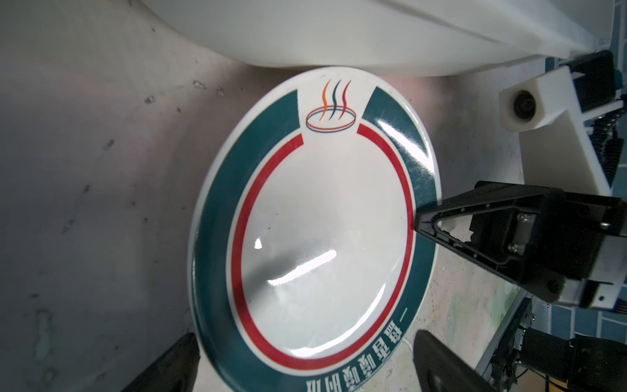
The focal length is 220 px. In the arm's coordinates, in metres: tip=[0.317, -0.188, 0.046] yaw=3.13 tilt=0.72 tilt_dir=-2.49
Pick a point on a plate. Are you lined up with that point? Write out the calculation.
Plate: at (312, 262)
Spot straight below the gripper: (271, 312)
Error right in the picture ~ 0.028 m
Error up in the picture ~ 0.021 m
Picture right, in the arm's axes = (cos(yaw), sin(yaw)) = (cos(3.13), sin(3.13)) = (-1.000, 0.012)
Picture up, in the arm's axes = (-sin(yaw), cos(yaw)) = (-0.012, -1.000)
Move = error right * picture right + error up * picture up = 0.028 * (-1.000, 0.012) + 0.021 * (-0.012, -1.000) = (-0.028, -0.021) m
New position = tip + move = (0.317, -0.188) + (-0.028, -0.021) = (0.289, -0.209) m
Distance to move = sqrt((-0.028)**2 + (-0.021)**2) = 0.035 m
Lined up (within 0.02 m)? 0.035 >= 0.02, so no
